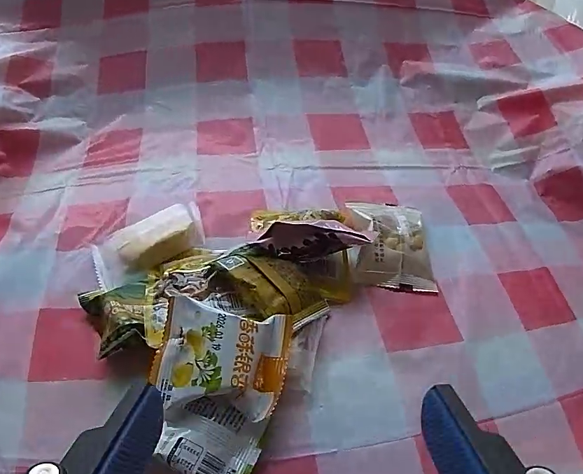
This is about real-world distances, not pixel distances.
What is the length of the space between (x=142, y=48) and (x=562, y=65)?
494mm

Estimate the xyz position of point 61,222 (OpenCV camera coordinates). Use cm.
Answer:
(-18.7, -1.5, 31.8)

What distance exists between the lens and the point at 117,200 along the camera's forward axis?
0.341 meters

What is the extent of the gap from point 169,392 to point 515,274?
27.0cm

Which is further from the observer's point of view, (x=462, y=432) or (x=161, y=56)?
(x=161, y=56)

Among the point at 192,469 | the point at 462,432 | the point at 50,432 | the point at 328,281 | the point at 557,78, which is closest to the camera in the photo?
the point at 462,432

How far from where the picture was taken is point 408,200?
36.6cm

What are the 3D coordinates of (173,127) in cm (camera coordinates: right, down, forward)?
(-11.9, -11.2, 41.6)

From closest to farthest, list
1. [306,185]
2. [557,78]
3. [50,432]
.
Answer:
1. [50,432]
2. [306,185]
3. [557,78]

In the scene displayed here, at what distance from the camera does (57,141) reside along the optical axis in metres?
0.390

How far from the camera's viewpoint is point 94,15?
0.438 m

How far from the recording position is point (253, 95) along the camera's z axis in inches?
17.46

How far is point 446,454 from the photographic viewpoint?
8.9 centimetres

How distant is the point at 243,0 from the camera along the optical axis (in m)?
0.466

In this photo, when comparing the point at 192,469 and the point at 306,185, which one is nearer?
the point at 192,469

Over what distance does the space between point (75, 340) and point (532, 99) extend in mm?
496

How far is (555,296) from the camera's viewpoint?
0.299 metres

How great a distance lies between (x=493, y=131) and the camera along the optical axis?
0.433 meters

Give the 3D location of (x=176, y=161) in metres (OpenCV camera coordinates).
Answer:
(-0.105, -0.070, 0.383)

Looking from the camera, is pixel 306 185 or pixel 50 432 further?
pixel 306 185

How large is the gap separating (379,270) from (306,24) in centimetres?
33.5

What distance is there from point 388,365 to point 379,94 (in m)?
0.322

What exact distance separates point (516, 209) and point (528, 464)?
9.69 inches
